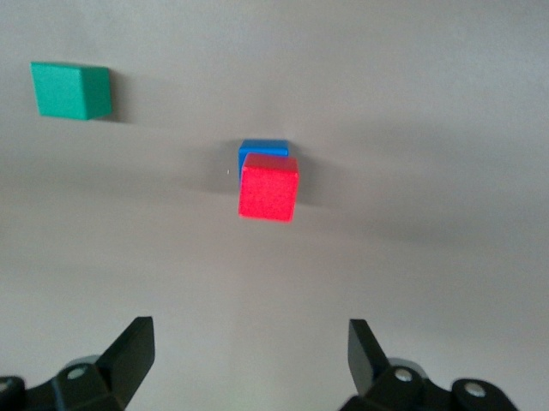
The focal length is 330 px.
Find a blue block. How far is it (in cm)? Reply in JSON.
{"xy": [275, 147], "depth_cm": 33.9}
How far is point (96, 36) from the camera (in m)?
0.34
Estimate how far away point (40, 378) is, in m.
0.54
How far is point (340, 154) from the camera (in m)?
0.37
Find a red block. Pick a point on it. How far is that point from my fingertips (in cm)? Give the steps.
Where the fingertips would meet: at (254, 327), depth ≈ 16.4 cm
Red block: at (269, 181), depth ≈ 28.8 cm
Forward = object depth − fingertip depth = 28.8 − 16.4 = 12.4 cm
Right of the fingertips ≈ 0.5 cm
Down from the fingertips ≈ -8.1 cm
Distance = √(forward² + right² + down²) = √(12.4² + 0.5² + (-8.1)²) = 14.8 cm
